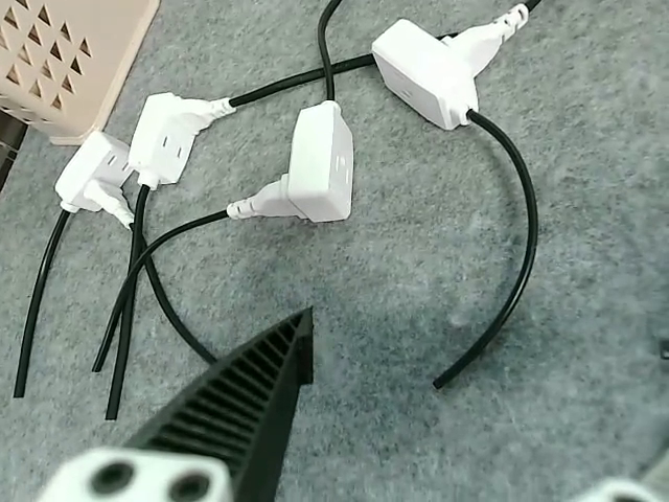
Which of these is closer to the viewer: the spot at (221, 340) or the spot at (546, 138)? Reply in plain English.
the spot at (546, 138)

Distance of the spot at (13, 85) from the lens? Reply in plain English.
Its depth is about 29.5 cm.

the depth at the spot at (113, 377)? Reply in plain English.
The depth is 24.3 cm.

